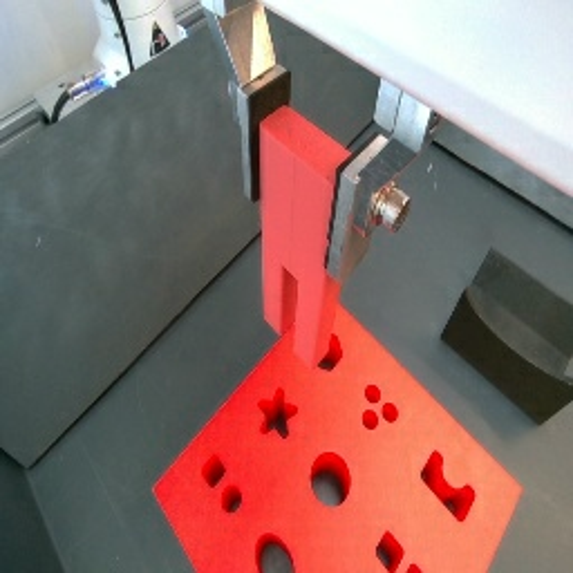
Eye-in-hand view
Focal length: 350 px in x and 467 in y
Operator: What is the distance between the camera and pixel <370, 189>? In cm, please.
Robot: 10.8 cm.
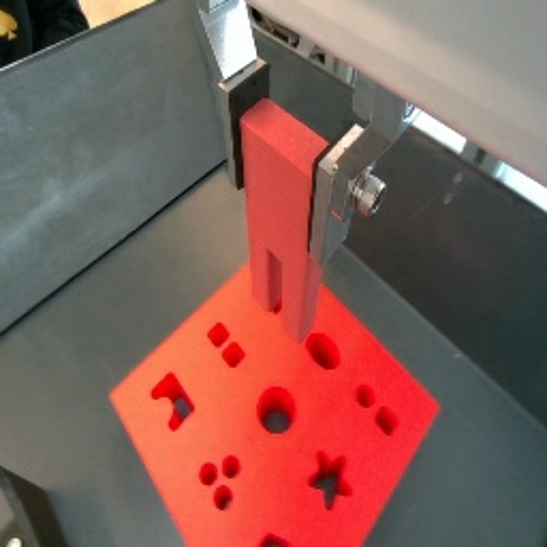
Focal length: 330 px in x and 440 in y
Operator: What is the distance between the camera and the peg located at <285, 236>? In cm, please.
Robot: 14.4 cm.
